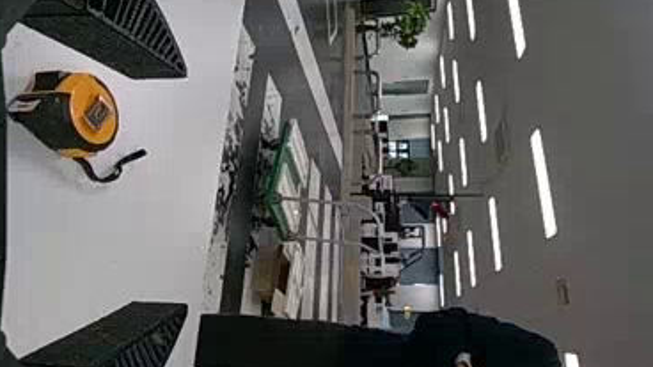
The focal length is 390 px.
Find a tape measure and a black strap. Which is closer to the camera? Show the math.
Tape measure: pixel (64, 110), depth ≈ 32.8 cm
Black strap: pixel (141, 153), depth ≈ 45.8 cm
Compare the depths: 32.8 < 45.8
Closer: tape measure
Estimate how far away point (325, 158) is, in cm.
572.1
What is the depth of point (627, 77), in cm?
282.2
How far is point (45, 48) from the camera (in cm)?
35.5
